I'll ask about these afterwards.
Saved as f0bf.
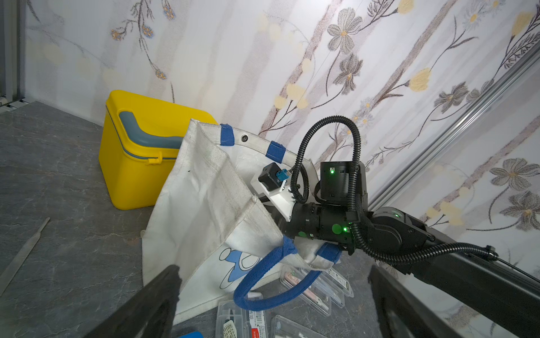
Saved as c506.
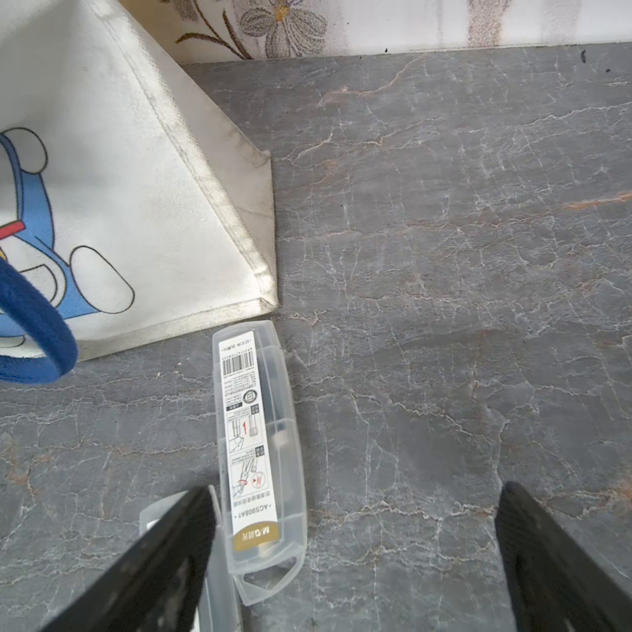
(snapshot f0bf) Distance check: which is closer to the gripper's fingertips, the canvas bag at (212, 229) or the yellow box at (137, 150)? The canvas bag.
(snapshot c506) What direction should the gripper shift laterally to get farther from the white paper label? Right.
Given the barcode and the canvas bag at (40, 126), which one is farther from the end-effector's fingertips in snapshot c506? The canvas bag.
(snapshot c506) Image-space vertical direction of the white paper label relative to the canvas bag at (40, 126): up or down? Down.
